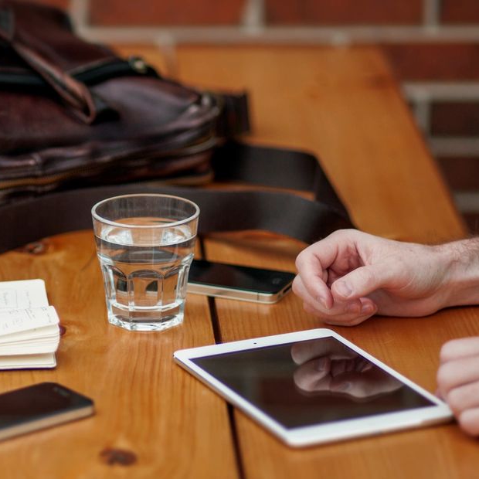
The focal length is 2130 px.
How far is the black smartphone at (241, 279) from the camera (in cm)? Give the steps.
Edge pixels: (188, 275), (290, 289)
Real size parallel to the image plane ≈ 10.1 cm
Apparent size = √((290 - 188)² + (289 - 275)²) = 103 px
Distance from the camera = focal length · real size / apparent size = 2130 · 10.1 / 103 = 208.9 cm
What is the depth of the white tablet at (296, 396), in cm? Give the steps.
Edge pixels: (173, 356), (451, 418)
Real size parallel to the image plane ≈ 24.6 cm
Apparent size = √((451 - 173)² + (418 - 356)²) = 285 px
Distance from the camera = focal length · real size / apparent size = 2130 · 24.6 / 285 = 183.9 cm
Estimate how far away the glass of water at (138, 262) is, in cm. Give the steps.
Edge pixels: (145, 193), (145, 331)
Real size parallel to the image plane ≈ 12.8 cm
Apparent size = 331 - 193 = 138 px
Distance from the camera = focal length · real size / apparent size = 2130 · 12.8 / 138 = 197.6 cm
